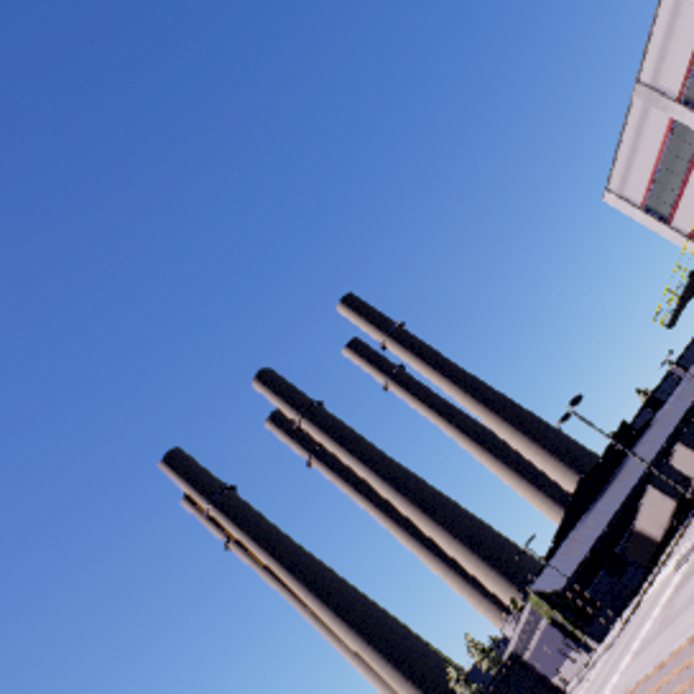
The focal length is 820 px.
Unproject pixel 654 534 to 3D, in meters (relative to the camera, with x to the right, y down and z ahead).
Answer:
(27.46, 16.41, 68.46)

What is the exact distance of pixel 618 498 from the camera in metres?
73.9

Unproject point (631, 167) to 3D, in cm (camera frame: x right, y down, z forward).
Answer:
(1604, -1001, 4252)

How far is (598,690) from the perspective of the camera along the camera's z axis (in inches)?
1817

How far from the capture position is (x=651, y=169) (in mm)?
41506

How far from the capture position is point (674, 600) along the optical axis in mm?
35492

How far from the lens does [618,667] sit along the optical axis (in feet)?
139

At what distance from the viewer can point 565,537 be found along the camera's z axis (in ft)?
254

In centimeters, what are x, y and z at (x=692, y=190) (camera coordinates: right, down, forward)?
(1866, -839, 4033)

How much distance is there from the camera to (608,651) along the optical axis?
60.5 meters

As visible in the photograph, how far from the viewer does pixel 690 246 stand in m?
42.9

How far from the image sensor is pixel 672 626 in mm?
30167
